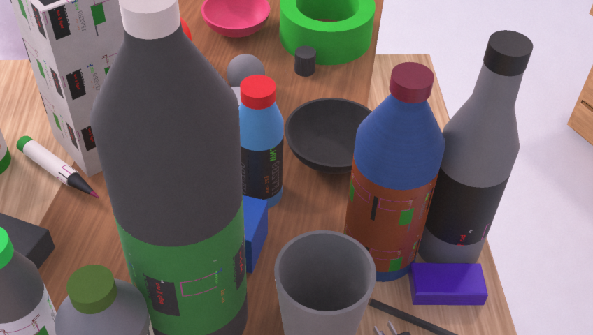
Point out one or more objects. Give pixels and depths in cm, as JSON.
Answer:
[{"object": "cap", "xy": [305, 61], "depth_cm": 78.4}, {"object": "bottle", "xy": [477, 155], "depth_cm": 51.7}, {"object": "marker", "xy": [54, 165], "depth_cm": 67.3}]

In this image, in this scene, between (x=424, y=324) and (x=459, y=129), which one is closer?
(x=459, y=129)

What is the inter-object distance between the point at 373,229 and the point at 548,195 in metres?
1.243

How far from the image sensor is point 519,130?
182.9 centimetres

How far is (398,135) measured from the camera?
497mm

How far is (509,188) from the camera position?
1688mm

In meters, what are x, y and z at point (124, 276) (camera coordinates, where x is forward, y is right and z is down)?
(0.607, -0.152, 0.096)

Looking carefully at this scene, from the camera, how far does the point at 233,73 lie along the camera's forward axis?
2.466ft

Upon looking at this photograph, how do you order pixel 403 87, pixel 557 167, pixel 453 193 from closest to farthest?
1. pixel 403 87
2. pixel 453 193
3. pixel 557 167

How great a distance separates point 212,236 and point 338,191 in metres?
0.255

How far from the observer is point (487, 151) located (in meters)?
0.514

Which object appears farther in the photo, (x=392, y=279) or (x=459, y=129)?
(x=392, y=279)

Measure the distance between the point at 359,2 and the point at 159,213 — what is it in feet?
1.617

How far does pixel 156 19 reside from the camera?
1.145ft

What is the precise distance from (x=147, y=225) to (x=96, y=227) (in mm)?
237

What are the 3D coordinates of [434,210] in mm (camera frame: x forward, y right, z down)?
(581, 116, 36)

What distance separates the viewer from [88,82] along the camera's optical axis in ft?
2.014

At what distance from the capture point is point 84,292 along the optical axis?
44.2cm
